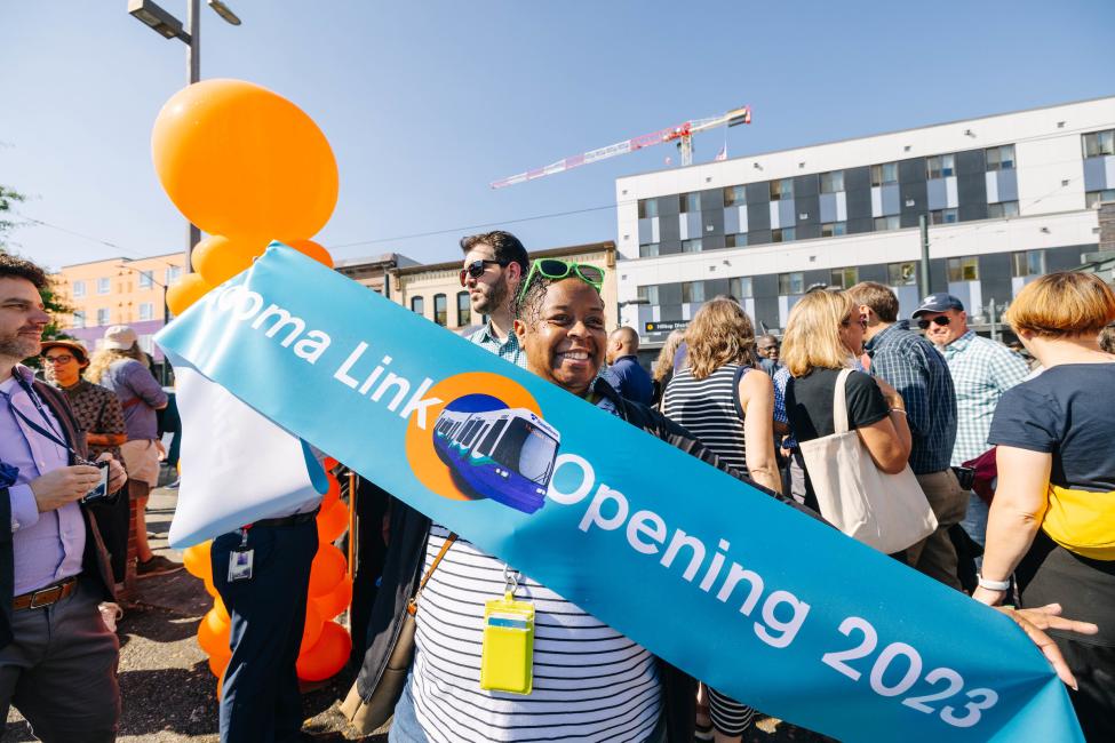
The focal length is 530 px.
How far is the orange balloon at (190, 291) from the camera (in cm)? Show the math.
Endpoints: (168, 308), (204, 280)
True size ≈ 25.2 cm
Size in pixels = √((204 - 168)² + (308 - 280)²) = 46 px
Depth = focal length · true size / size in pixels = 530 · 25.2 / 46 = 290.3 cm
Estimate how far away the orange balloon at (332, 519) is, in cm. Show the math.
Endpoints: (333, 503), (333, 542)
True size ≈ 22.7 cm
Size in pixels = 542 - 503 = 39 px
Depth = focal length · true size / size in pixels = 530 · 22.7 / 39 = 308.5 cm
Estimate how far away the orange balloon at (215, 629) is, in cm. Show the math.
Endpoints: (213, 609), (213, 653)
True size ≈ 23.8 cm
Size in pixels = 653 - 609 = 44 px
Depth = focal length · true size / size in pixels = 530 · 23.8 / 44 = 286.7 cm
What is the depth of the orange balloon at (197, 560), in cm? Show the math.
Endpoints: (206, 541), (206, 579)
True size ≈ 21.6 cm
Size in pixels = 579 - 541 = 38 px
Depth = focal length · true size / size in pixels = 530 · 21.6 / 38 = 301.3 cm
